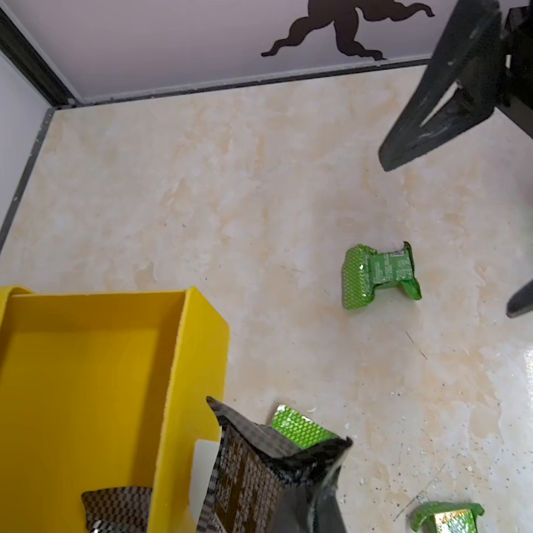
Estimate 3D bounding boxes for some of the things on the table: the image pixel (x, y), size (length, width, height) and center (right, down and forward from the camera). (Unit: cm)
1. green candy wrapper: [365, 270]; [7.6, 6.3, 2.0]; [12.0, 0.9, 40.5] cm

